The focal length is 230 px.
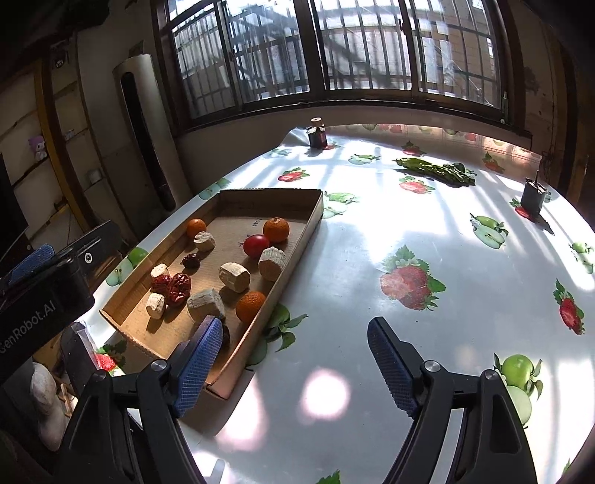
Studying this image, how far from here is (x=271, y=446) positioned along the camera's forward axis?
125 mm

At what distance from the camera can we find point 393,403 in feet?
0.44

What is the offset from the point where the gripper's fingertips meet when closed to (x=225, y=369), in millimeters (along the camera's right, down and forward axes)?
(-50, 44, 15)

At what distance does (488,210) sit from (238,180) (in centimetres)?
52.9

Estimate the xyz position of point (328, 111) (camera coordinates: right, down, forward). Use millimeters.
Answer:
(202, -856, 1134)

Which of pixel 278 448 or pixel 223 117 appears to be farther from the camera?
pixel 223 117

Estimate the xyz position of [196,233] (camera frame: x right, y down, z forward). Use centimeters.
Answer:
(-15.1, -3.7, 33.1)

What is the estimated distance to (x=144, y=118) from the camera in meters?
1.25

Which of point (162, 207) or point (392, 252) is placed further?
point (162, 207)

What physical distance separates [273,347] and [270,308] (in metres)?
0.04

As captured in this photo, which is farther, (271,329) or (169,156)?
(169,156)

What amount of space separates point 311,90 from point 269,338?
5.028 feet

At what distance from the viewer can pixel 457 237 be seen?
256 mm

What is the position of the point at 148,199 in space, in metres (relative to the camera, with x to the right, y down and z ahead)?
(-1.305, -0.516, 1.708)

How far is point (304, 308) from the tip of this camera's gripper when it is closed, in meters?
0.09

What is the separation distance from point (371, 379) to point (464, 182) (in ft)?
1.50

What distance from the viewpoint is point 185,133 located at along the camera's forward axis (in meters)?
1.61

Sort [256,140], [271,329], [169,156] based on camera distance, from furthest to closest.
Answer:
1. [169,156]
2. [256,140]
3. [271,329]

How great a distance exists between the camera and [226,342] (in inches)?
7.58

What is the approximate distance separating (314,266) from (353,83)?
1400mm

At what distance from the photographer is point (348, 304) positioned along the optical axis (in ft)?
0.70

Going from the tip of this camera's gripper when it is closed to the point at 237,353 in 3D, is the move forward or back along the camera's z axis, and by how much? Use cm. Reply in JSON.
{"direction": "forward", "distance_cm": 2.7}

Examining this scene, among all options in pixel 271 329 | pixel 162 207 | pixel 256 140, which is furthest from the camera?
pixel 162 207

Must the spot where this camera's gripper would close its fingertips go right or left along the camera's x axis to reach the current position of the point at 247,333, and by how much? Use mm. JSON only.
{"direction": "left", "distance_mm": 37}

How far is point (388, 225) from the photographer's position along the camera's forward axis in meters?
0.30

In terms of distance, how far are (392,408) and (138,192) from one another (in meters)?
2.15

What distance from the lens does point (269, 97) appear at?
1325mm
